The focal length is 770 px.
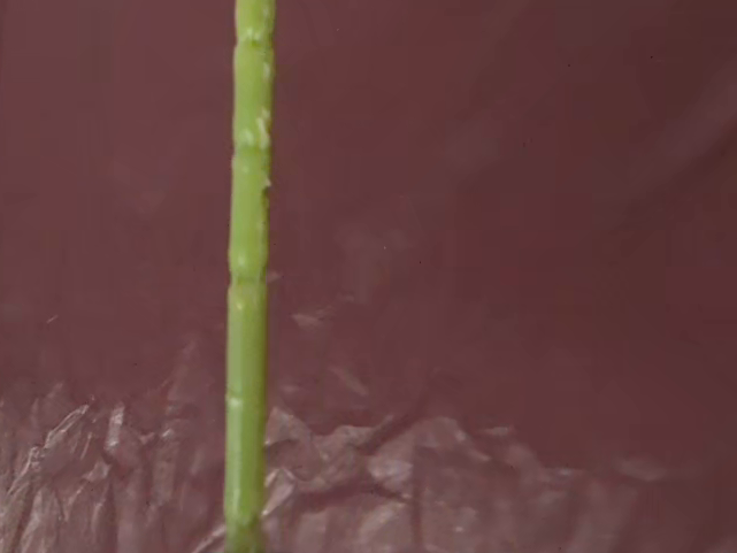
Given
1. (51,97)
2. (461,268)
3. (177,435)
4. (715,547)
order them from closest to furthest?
(715,547) → (461,268) → (177,435) → (51,97)

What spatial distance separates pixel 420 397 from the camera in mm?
215

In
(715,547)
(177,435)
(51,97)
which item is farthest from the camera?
(51,97)

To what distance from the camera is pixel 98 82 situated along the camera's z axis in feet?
0.87

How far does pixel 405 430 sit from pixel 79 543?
0.365ft

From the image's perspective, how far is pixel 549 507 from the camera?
202 mm

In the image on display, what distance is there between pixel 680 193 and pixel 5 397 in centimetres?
21.7

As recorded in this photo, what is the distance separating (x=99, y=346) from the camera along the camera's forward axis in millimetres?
251

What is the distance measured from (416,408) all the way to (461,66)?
9.0cm

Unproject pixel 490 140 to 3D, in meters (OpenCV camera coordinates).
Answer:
(0.032, -0.036, 0.217)

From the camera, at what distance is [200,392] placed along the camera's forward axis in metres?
0.23

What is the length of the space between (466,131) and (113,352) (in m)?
0.13

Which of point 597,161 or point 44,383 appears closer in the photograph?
point 597,161

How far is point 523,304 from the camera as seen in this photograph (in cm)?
20.9

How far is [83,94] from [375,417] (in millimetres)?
150

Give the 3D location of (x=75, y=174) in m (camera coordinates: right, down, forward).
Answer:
(-0.105, -0.034, 0.263)

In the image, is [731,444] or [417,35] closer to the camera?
[731,444]

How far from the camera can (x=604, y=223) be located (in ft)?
0.67

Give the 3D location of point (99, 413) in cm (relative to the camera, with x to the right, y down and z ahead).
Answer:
(-8.7, 4.1, 24.7)

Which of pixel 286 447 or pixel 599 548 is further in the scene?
pixel 286 447

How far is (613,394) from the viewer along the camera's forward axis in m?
0.20

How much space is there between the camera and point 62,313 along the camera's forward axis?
25.7cm

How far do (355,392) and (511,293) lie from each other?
0.160 feet
